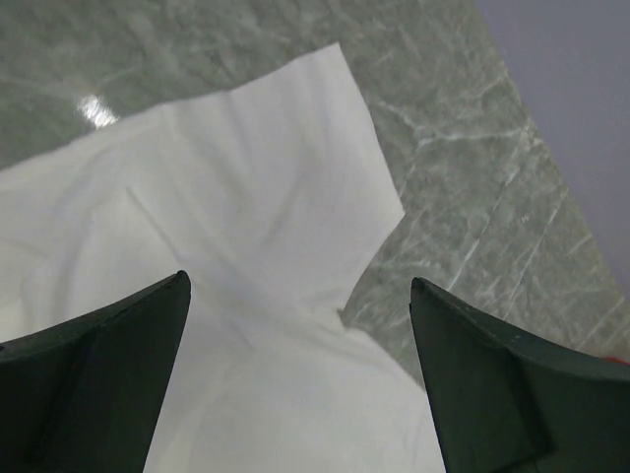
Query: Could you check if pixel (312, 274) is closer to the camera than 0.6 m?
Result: yes
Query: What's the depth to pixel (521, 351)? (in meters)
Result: 0.078
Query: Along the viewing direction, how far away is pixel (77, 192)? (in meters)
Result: 0.277
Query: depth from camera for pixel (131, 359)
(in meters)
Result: 0.104
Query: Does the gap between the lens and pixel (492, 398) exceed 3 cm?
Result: yes
